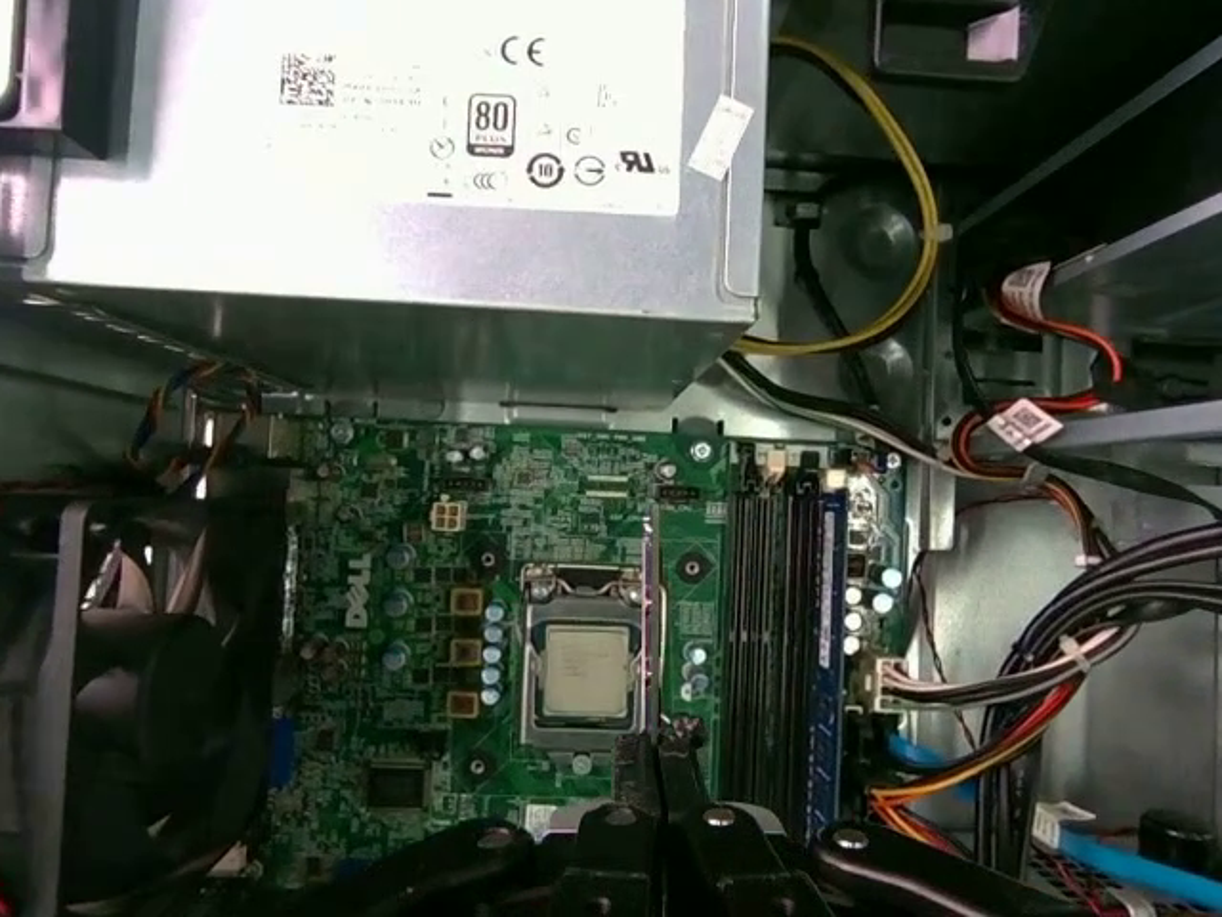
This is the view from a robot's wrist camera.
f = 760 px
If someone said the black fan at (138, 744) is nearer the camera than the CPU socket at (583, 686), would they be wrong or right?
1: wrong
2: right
2
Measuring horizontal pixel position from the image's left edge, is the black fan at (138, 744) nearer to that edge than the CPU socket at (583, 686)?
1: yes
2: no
1
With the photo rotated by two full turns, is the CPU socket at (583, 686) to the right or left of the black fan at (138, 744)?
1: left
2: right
2
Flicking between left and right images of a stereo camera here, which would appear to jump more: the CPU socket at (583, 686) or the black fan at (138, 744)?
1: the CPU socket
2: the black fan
2
